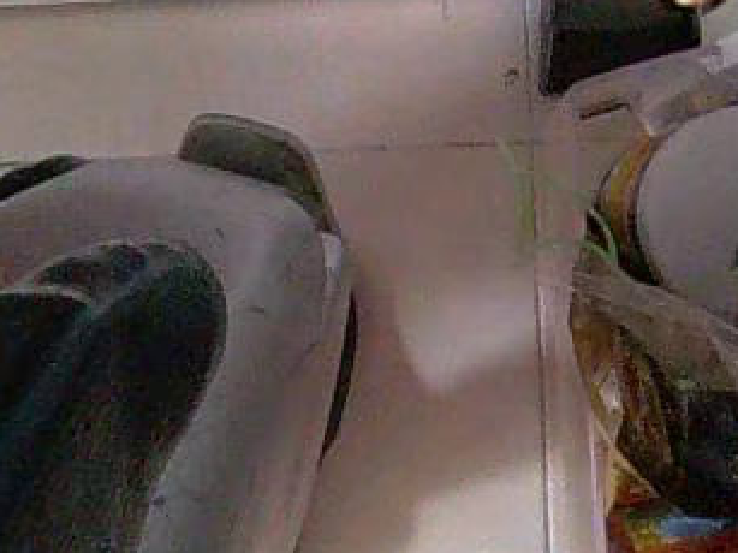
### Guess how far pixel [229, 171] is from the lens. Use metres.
0.244 m

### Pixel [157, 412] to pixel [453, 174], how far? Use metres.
0.472 m

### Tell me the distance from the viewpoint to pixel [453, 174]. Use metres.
0.558 m

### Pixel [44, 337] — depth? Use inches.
3.0 in

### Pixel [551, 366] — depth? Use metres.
0.571 m

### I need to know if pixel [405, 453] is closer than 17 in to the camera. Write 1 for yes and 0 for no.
0

